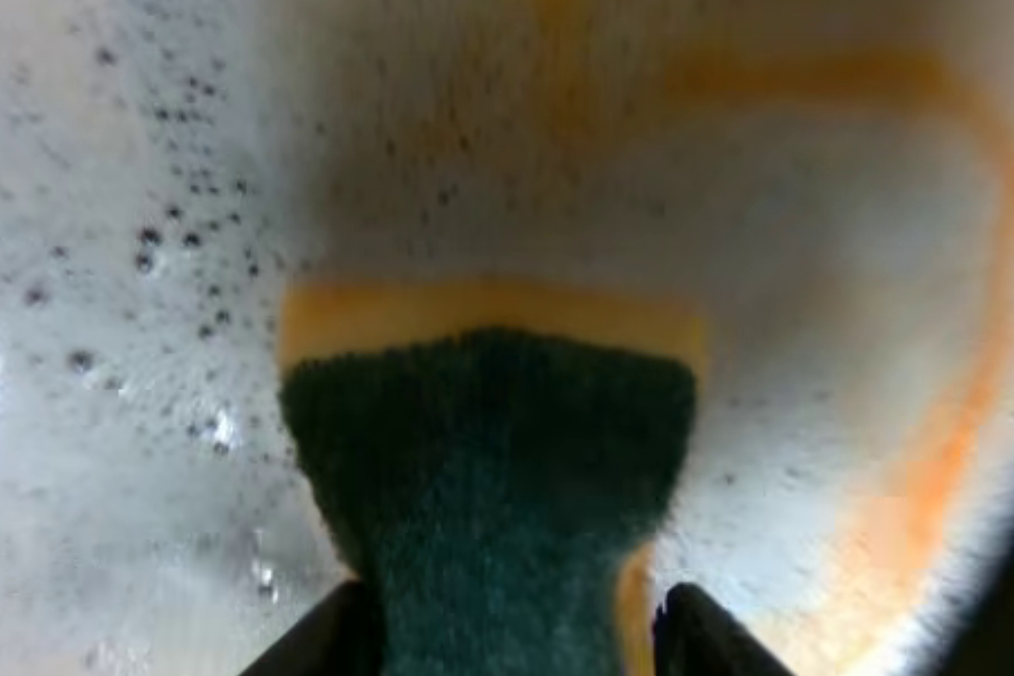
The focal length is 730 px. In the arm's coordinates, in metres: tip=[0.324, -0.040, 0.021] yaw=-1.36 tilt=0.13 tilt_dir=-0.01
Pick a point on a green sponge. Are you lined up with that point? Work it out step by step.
Green sponge: pixel (493, 522)
Where the gripper would land: (508, 559)
Offset right in the picture ≈ -0.003 m
Offset up in the picture ≈ 0.007 m
Picture right, in the arm's axes = (cos(yaw), sin(yaw)) = (cos(-1.36), sin(-1.36)) = (0.209, -0.978)
Picture up, in the arm's axes = (-sin(yaw), cos(yaw)) = (0.978, 0.209)
Move = offset right × picture right + offset up × picture up = -0.003 × (0.209, -0.978) + 0.007 × (0.978, 0.209) = (0.006, 0.004) m
Target = tip + move = (0.324, -0.040) + (0.006, 0.004) = (0.330, -0.036) m
Length of the move = √(0.006² + 0.004²) = 0.007 m
Lined up (within 0.02 m)? 0.007 < 0.02, so yes
